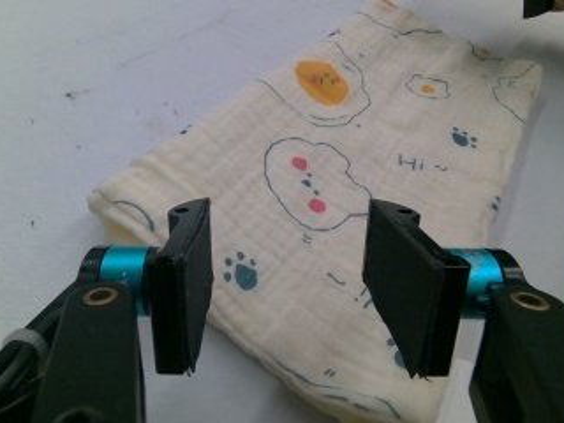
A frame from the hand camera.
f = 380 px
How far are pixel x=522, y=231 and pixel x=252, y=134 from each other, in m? 0.142
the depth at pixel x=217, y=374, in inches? 4.9
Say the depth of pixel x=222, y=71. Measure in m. 0.247
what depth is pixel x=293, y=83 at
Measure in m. 0.220
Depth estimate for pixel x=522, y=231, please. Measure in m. 0.199
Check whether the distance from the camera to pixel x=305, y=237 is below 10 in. Yes
